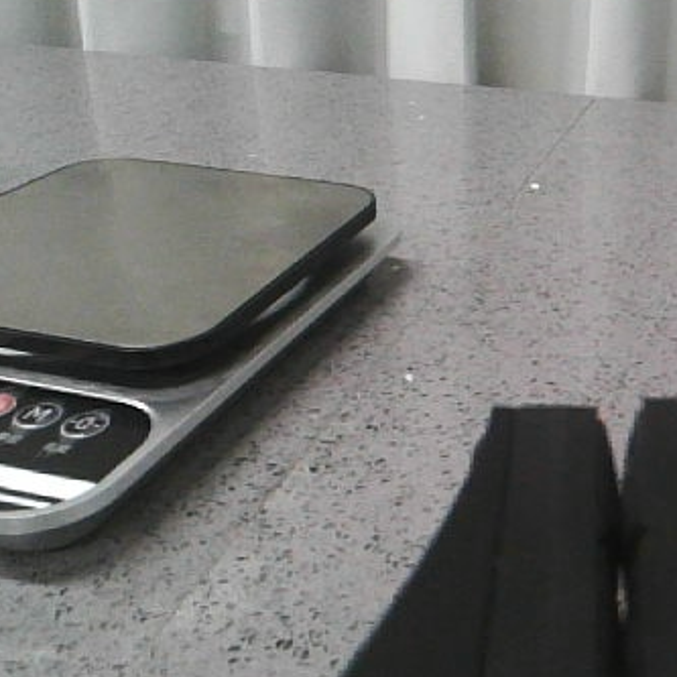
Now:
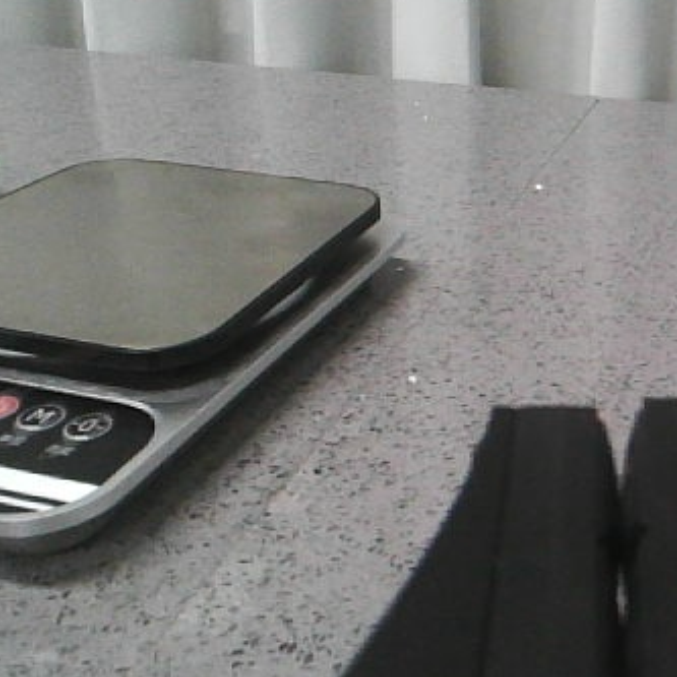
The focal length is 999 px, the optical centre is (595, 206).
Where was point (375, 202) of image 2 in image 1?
[371, 201]
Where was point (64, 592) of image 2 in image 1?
[61, 589]
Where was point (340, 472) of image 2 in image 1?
[336, 470]
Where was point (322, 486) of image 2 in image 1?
[318, 484]
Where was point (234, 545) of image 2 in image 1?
[231, 543]
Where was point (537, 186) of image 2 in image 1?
[533, 185]
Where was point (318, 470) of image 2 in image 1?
[314, 468]
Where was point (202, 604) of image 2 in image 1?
[199, 601]
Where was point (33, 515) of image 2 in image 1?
[31, 512]
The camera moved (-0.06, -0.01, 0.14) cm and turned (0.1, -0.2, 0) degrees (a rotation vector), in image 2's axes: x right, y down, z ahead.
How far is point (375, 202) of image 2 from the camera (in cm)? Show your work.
Same point in image 1: (371, 201)
Lens distortion: small
Without the rotation = (371, 201) rotated by (-0.1, 0.2, 0) degrees = (375, 203)
Parallax in y = 203 - 202 = 1 px, too small to triangulate
Estimated depth ≈ 39.0 cm
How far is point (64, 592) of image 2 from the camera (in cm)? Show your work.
Same point in image 1: (61, 589)
Lens distortion: small
Without the rotation = (61, 589) rotated by (-0.1, 0.2, 0) degrees = (65, 590)
Parallax in y = 590 - 592 = -2 px, too small to triangulate
Estimated depth ≈ 24.1 cm
